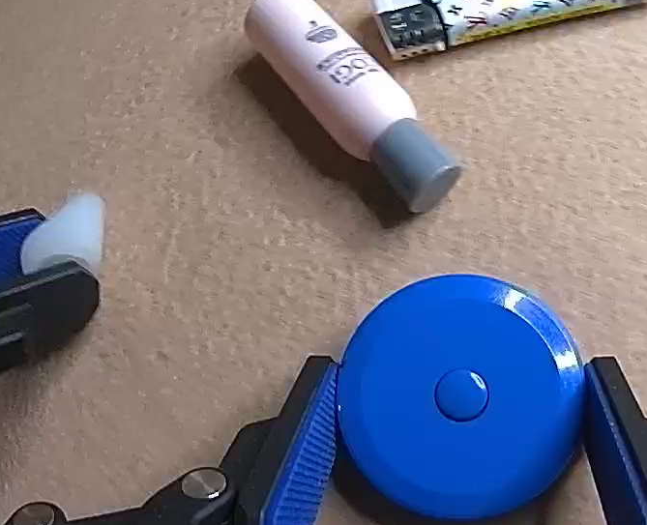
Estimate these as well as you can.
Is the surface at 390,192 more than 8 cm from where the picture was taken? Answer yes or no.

Yes

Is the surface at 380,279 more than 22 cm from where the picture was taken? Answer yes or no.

No

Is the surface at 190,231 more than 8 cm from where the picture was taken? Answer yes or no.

Yes

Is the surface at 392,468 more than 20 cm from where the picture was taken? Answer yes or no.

No

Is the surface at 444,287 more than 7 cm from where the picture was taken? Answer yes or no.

Yes

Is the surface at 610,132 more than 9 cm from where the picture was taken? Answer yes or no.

Yes

